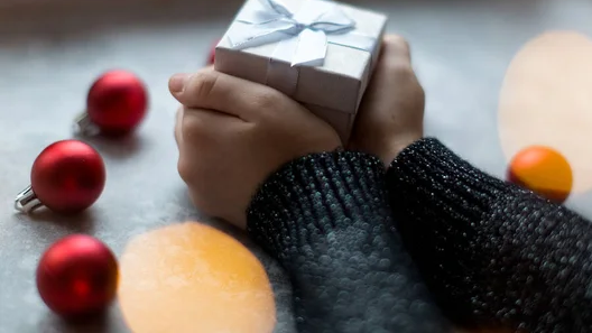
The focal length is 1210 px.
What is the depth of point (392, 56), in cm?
67.3
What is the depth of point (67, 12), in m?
0.793
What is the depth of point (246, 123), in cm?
62.1
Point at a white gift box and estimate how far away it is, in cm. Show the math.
Location: (305, 49)
Edge pixels: (231, 25), (370, 74)
Size in pixels = √((370 − 231)² + (74 − 25)²) = 147 px
Real size ≈ 7.8 cm
Distance from the camera = focal length × real size / size in pixels = 1210 × 7.8 / 147 = 64.2 cm
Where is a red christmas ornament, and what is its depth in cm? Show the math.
Location: (64, 178)
Edge pixels: (15, 206), (101, 157)
Size in pixels = √((101 − 15)² + (206 − 157)²) = 99 px
Real size ≈ 5.2 cm
Distance from the camera = focal length × real size / size in pixels = 1210 × 5.2 / 99 = 63.6 cm
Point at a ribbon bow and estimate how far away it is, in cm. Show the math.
Location: (299, 31)
Edge pixels: (231, 33), (375, 39)
Size in pixels = √((375 − 231)² + (39 − 33)²) = 144 px
Real size ≈ 7.7 cm
Distance from the camera = focal length × real size / size in pixels = 1210 × 7.7 / 144 = 64.7 cm
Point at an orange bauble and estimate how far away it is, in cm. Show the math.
Location: (542, 172)
Edge pixels: (512, 158), (571, 187)
Size in pixels = √((571 − 512)² + (187 − 158)²) = 66 px
Real size ≈ 3.6 cm
Distance from the camera = focal length × real size / size in pixels = 1210 × 3.6 / 66 = 66.0 cm
